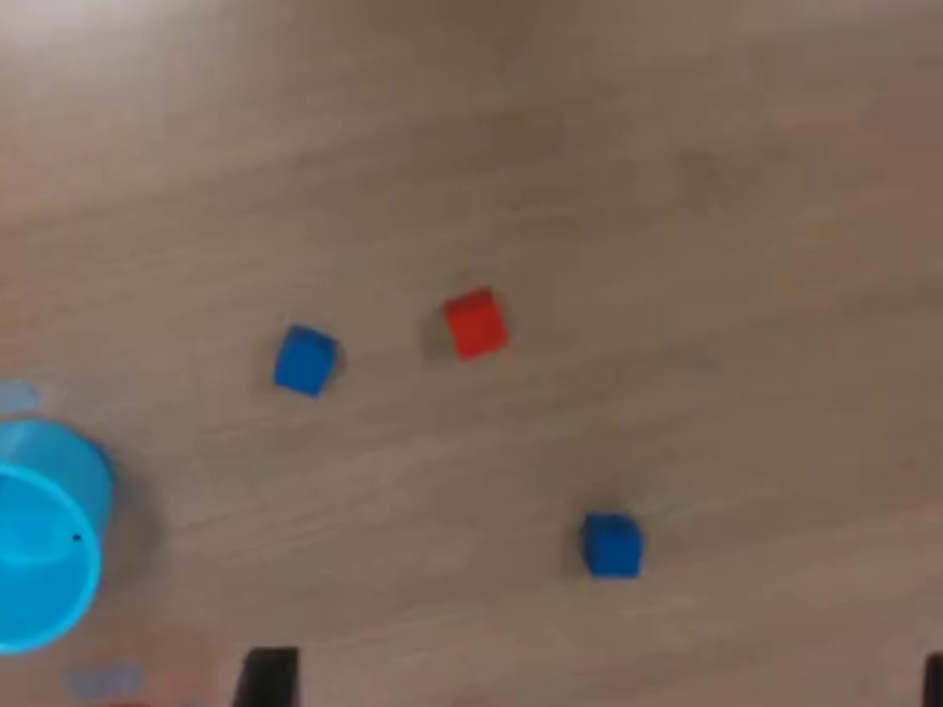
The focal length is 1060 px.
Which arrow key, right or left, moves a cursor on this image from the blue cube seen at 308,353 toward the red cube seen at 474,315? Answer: right
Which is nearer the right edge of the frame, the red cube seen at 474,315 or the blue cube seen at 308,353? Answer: the red cube
